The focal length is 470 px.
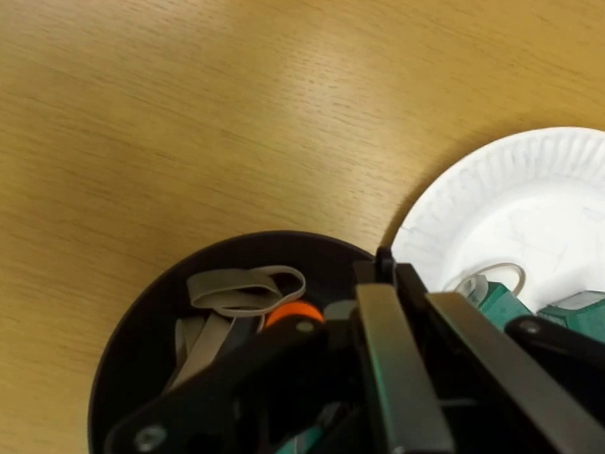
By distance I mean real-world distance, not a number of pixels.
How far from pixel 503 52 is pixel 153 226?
0.242 meters

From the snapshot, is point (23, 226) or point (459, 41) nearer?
point (23, 226)

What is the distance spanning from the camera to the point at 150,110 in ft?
0.900

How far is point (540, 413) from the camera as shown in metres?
0.081

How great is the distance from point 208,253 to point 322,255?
0.067 metres

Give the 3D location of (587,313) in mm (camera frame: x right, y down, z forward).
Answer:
(166, 50, 277)

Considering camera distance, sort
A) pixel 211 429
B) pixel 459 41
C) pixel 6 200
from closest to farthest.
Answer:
pixel 211 429, pixel 6 200, pixel 459 41

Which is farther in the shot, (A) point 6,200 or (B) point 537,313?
(B) point 537,313

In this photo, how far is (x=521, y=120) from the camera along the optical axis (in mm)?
304

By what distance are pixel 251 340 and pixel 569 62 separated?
29.9 centimetres

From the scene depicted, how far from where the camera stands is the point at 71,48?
26.9cm

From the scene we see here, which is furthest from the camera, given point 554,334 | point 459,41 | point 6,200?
point 459,41

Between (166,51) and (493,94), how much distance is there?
202 millimetres

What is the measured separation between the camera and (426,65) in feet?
0.971

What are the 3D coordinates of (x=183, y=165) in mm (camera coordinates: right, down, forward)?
(-70, -36, 277)

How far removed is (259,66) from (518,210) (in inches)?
7.25

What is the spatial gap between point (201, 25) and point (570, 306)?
0.908ft

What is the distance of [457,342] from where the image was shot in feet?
0.368

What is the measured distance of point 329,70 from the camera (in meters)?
0.288

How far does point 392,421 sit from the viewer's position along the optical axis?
78 mm

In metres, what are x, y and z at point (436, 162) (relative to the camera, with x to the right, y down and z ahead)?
(0.084, -0.041, 0.297)

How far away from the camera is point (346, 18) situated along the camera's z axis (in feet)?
0.949

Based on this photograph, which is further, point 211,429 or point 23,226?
point 23,226
